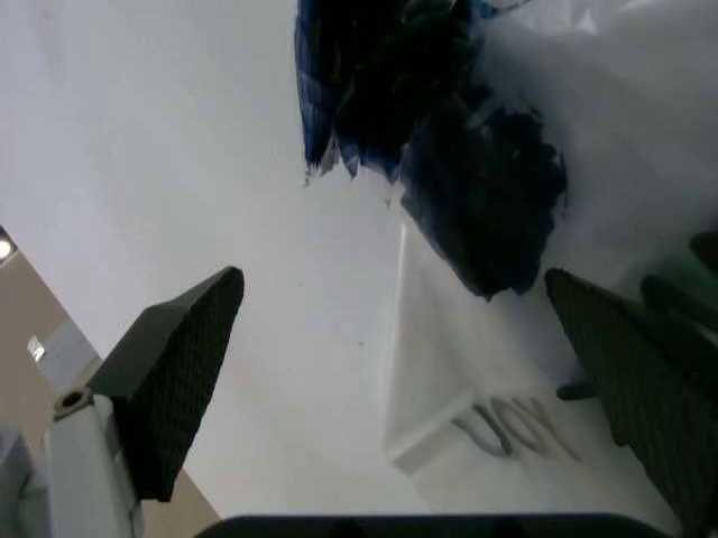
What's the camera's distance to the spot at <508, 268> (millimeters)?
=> Estimated at 110 millimeters.
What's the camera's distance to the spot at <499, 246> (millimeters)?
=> Estimated at 109 millimeters.
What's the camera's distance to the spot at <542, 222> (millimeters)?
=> Estimated at 105 millimeters.
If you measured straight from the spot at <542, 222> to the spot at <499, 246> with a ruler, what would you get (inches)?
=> About 0.5 inches.
